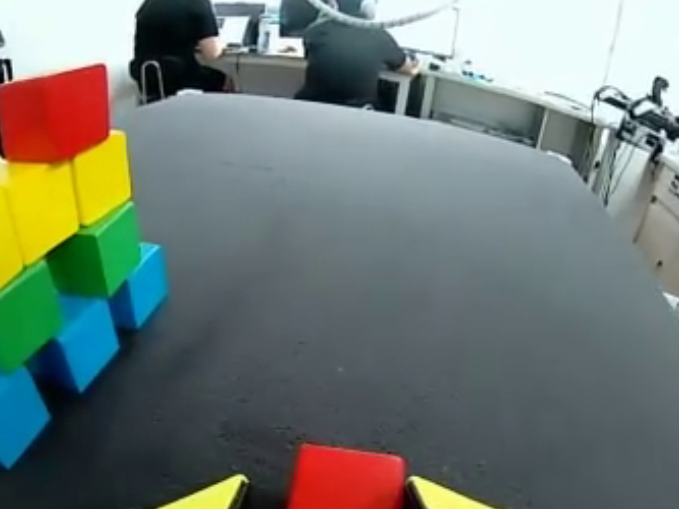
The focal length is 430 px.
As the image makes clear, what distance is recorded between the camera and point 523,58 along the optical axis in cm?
240.5

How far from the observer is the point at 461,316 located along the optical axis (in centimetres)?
22.2

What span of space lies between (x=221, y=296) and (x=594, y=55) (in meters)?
3.015

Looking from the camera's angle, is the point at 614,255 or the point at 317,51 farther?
the point at 317,51

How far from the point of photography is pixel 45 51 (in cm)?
174.3

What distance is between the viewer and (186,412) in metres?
0.147

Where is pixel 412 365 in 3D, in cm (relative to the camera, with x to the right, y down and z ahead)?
(3.3, 4.9, 18.5)

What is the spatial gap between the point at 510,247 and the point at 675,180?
1.786 m

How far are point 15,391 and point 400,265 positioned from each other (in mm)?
214

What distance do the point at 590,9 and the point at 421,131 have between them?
2636 mm

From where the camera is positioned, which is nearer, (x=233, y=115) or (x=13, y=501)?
(x=13, y=501)

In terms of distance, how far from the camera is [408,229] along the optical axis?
1.006 ft

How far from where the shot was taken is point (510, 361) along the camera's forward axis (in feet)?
0.640

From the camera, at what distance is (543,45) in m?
2.337

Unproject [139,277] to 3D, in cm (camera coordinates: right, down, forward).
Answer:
(-8.9, 0.8, 17.7)

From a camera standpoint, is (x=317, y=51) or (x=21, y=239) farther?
(x=317, y=51)

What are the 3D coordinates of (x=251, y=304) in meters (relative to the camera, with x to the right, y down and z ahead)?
(-0.044, 0.024, 0.210)

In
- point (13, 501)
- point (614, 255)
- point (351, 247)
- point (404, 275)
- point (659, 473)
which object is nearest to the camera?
point (13, 501)

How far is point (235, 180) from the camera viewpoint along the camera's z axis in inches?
13.97

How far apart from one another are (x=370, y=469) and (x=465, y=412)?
0.075 meters

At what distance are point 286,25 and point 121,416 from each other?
9.866 ft

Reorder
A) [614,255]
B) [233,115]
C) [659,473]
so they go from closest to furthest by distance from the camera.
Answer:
[659,473], [614,255], [233,115]

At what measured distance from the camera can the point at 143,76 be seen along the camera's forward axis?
194.3 cm
